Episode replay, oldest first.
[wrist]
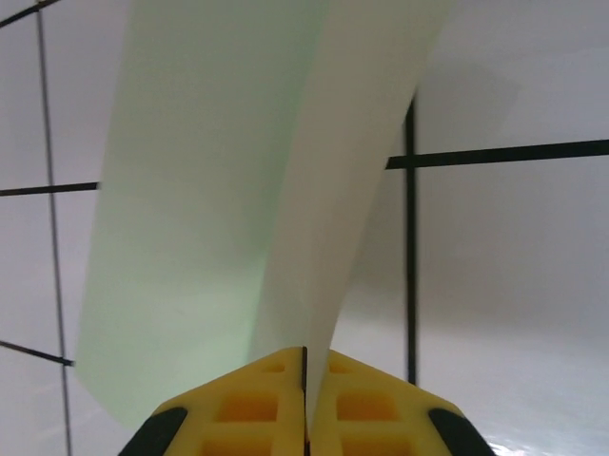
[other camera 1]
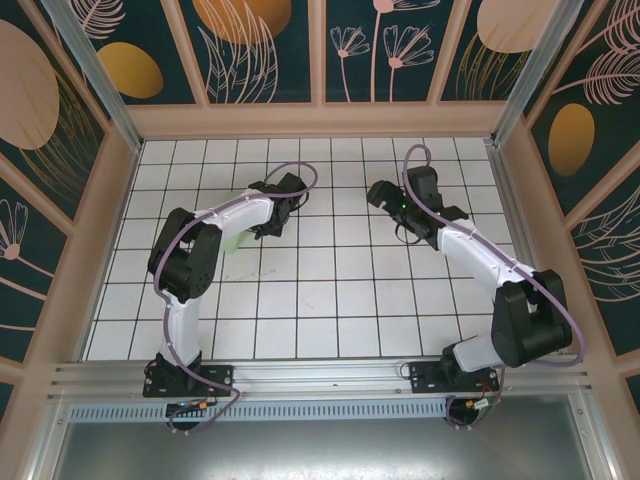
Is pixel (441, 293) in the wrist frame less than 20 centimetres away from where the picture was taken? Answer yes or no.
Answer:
yes
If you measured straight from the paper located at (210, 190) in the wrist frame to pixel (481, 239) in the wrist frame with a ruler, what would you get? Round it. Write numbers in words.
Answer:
ten centimetres
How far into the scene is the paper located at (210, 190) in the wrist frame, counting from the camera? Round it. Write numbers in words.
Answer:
fifteen centimetres
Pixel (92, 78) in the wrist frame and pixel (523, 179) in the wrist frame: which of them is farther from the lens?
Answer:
pixel (92, 78) in the wrist frame
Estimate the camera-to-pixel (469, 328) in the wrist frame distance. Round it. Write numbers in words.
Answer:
eleven centimetres
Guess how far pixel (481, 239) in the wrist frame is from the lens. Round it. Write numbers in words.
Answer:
eleven centimetres
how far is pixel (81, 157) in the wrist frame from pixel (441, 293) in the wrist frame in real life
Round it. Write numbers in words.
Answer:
nineteen centimetres
